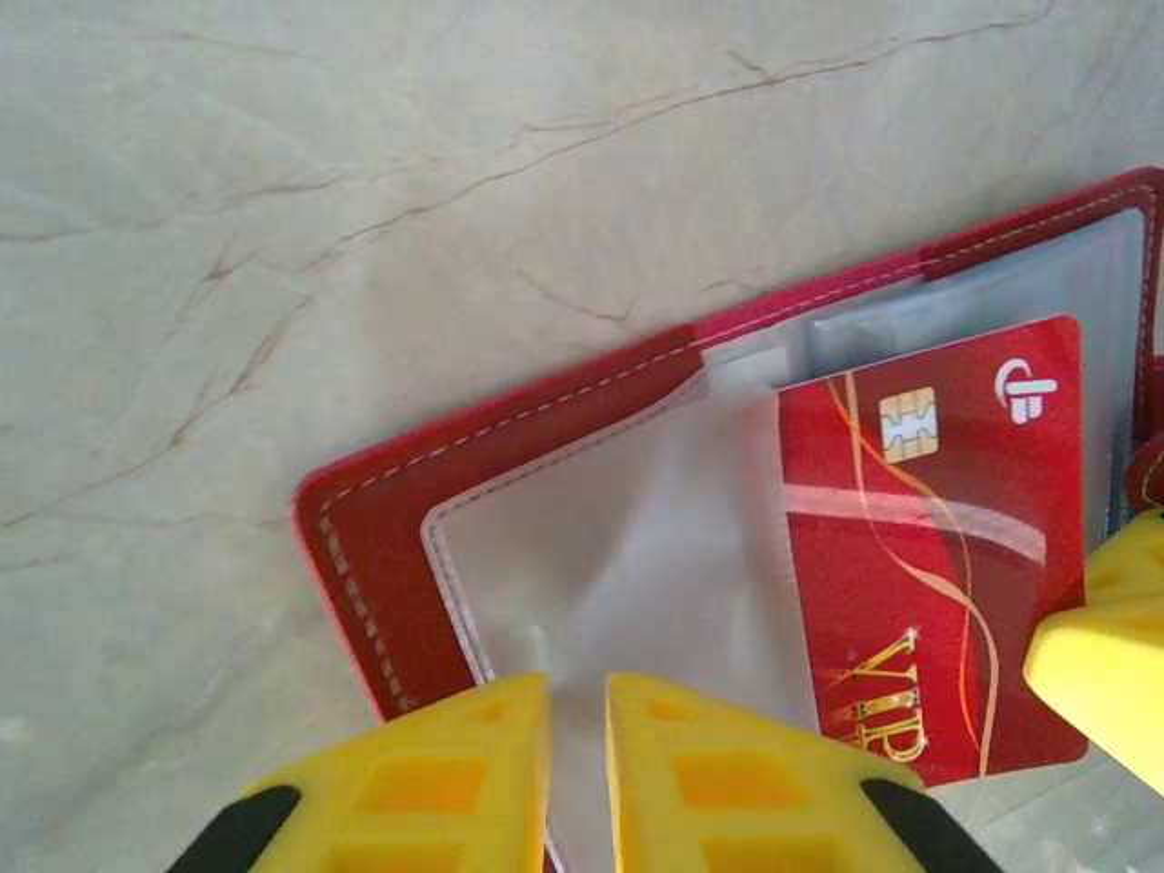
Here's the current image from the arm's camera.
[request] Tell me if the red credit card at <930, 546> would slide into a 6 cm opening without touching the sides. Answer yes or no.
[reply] Yes.
